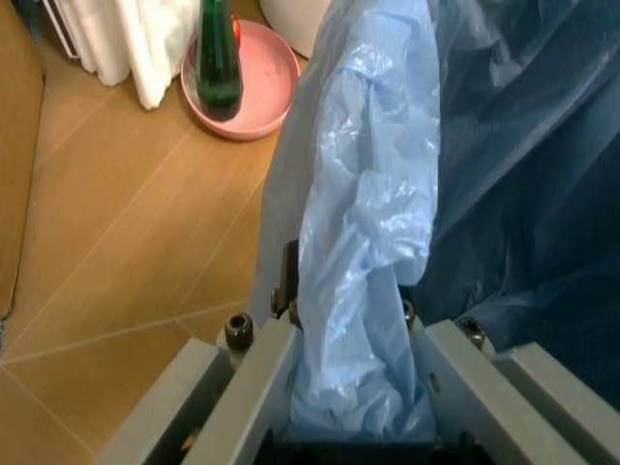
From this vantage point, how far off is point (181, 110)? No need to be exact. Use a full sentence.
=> Seen from the camera, point (181, 110) lies at a depth of 55 cm.
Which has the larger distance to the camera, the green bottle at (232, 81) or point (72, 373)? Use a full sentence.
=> Given the green bottle at (232, 81) and point (72, 373), the farther one from the lens is the green bottle at (232, 81).
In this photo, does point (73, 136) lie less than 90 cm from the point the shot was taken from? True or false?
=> true
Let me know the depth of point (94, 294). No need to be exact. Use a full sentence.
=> The camera's distance to point (94, 294) comes out to 43 cm.
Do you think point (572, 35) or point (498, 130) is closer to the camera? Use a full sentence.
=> Comparing point (572, 35) with point (498, 130), the nearer to the camera is point (572, 35).
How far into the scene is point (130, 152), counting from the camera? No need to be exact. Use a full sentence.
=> In this image, the depth of point (130, 152) is roughly 51 cm.
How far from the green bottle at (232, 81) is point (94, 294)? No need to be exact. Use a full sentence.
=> The distance of point (94, 294) from the green bottle at (232, 81) is about 31 cm.
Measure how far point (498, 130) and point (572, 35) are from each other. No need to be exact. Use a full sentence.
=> The vector from point (498, 130) to point (572, 35) has a length of 5 cm.
